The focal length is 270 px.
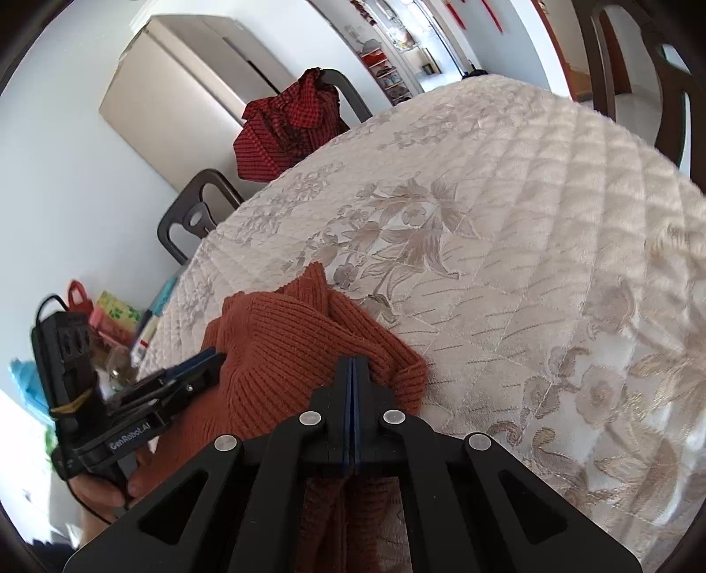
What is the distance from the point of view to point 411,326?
0.137 meters

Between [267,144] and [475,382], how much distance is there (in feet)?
2.846

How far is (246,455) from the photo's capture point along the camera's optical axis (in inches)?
2.60

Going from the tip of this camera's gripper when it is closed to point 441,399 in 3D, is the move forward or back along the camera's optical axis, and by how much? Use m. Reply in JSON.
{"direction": "back", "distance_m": 0.024}

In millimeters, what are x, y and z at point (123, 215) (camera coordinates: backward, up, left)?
(-849, 362, 1006)

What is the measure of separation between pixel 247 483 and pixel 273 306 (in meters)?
0.106

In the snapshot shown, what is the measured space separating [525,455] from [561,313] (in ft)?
0.199

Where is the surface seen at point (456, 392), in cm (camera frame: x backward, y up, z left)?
(-10.3, -3.9, -4.4)

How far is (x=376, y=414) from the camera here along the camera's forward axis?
0.083 m

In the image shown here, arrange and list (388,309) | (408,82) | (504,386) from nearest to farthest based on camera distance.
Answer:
(504,386)
(388,309)
(408,82)

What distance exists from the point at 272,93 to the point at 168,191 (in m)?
0.722

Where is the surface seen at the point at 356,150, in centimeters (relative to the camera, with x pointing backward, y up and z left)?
(-36.7, 22.2, -0.8)

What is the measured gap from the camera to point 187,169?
1.030 m

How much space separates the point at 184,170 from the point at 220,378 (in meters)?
1.311

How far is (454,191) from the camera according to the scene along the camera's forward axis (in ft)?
0.584

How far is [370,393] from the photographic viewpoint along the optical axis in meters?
0.091

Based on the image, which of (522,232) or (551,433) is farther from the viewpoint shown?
(522,232)

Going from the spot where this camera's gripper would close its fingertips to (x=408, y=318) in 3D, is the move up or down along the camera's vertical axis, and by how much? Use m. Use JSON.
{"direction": "up", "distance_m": 0.026}

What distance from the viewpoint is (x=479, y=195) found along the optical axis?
160mm

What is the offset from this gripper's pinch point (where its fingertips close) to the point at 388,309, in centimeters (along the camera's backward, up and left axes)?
(-2.4, 3.0, -2.0)

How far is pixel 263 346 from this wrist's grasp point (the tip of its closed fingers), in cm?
5.3

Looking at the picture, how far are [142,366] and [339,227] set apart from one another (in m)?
0.525

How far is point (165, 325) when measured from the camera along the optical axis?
470mm

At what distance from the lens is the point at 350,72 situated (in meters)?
1.414

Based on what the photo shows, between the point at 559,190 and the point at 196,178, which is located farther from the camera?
the point at 196,178

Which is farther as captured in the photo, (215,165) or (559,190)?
(215,165)

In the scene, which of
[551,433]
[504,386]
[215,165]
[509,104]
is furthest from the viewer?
[215,165]
